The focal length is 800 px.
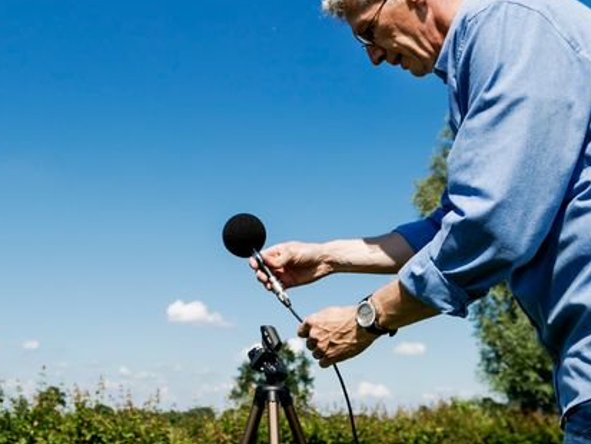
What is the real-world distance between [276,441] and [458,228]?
1.45 m

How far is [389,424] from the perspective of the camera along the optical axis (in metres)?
12.5

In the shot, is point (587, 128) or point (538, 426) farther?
point (538, 426)

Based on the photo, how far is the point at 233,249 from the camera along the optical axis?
2.62m

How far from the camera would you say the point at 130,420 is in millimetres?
7685

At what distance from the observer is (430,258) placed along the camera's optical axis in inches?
63.3

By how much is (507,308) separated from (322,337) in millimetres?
28464

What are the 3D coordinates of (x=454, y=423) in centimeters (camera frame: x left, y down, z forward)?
(-284, 365, 1533)

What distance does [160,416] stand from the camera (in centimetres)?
851

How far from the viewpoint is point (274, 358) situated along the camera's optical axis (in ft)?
9.14

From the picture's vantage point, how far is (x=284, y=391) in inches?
111

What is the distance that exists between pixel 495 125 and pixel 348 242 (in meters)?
0.89

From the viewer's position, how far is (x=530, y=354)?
2755cm

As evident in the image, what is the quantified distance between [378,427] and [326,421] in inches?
73.1

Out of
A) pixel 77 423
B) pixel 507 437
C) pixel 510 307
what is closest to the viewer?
pixel 77 423

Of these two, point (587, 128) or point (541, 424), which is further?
point (541, 424)

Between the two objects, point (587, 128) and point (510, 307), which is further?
point (510, 307)

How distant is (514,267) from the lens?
5.25 feet

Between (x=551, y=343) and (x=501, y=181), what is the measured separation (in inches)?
13.9

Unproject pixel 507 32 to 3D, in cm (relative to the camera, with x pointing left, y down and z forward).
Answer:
(-41, -37, 160)

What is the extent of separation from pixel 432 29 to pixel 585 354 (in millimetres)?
821

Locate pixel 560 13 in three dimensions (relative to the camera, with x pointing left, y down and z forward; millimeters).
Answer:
(-521, -418, 1640)

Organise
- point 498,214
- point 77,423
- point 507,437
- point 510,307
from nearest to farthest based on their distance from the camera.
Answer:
point 498,214 → point 77,423 → point 507,437 → point 510,307
